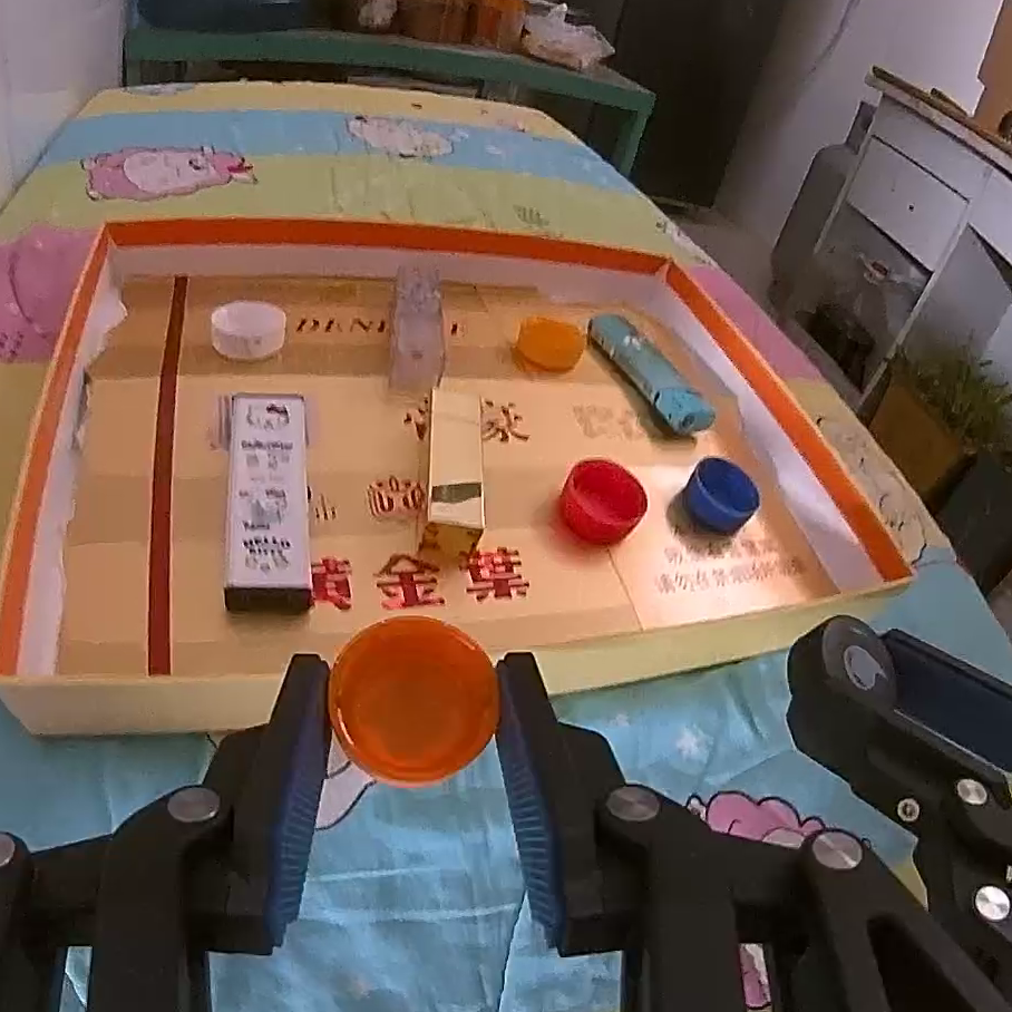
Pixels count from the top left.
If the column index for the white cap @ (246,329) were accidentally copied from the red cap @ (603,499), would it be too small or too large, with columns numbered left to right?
too large

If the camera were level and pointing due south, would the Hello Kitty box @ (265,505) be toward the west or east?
east

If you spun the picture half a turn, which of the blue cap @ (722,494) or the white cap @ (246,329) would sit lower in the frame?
the white cap

